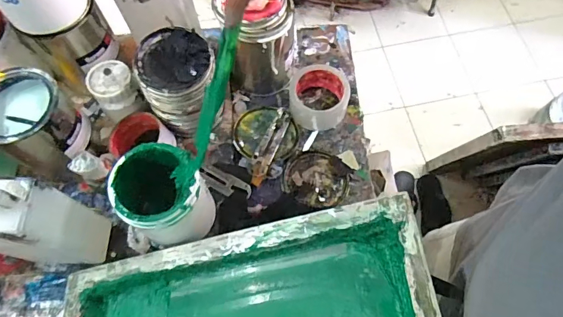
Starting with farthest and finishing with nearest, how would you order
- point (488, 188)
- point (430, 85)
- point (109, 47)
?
point (430, 85) → point (488, 188) → point (109, 47)

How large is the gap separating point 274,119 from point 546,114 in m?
1.288

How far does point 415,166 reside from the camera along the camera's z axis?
5.140ft

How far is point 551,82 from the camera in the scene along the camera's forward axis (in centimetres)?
171.3

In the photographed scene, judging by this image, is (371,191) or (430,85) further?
(430,85)

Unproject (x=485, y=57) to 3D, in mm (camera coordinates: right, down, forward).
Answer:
(889, -438, 1751)

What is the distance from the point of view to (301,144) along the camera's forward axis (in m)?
0.659

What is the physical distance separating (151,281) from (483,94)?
5.183 ft

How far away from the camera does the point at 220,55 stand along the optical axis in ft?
1.267

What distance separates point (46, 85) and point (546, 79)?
1882 mm

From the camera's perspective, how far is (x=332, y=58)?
0.727 metres

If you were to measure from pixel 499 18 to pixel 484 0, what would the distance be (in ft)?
0.342

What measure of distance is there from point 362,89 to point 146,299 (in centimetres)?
136.3

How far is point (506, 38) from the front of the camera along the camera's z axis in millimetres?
1769

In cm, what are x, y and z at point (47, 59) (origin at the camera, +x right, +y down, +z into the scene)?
(-36.0, -15.3, 64.5)

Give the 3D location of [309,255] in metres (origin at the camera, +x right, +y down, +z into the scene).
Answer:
(0.035, 0.120, 0.502)

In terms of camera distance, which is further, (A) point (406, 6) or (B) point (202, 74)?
(A) point (406, 6)

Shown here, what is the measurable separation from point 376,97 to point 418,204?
1.592 feet

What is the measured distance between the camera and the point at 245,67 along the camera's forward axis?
69.4cm

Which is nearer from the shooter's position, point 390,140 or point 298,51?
point 298,51

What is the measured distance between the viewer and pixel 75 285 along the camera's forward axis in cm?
54.0

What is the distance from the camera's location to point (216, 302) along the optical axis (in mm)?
515

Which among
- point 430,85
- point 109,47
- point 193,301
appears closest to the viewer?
point 193,301
